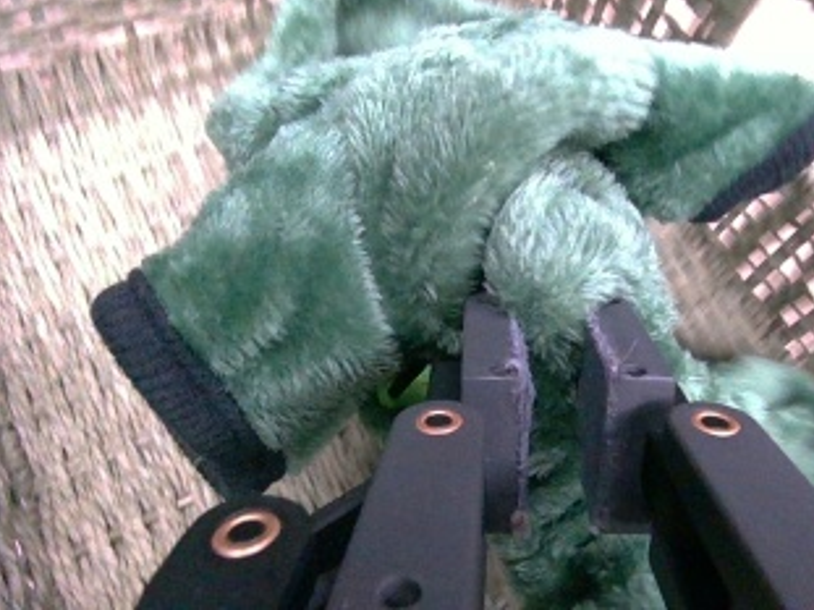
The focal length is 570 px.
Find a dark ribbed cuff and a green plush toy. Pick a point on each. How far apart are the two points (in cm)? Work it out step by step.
Dark ribbed cuff: at (179, 383), depth ~ 9.5 cm
Green plush toy: at (456, 137), depth ~ 9.6 cm
Offset across the image ~ 6.3 cm
Depth offset = 9.6 - 9.5 = 0.1 cm
Straight-line distance = sqrt(offset across the image**2 + depth offset**2) = sqrt(6.3**2 + 0.1**2) = 6.3 cm
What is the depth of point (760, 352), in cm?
22.2
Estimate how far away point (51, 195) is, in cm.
21.5
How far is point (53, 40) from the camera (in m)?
0.23
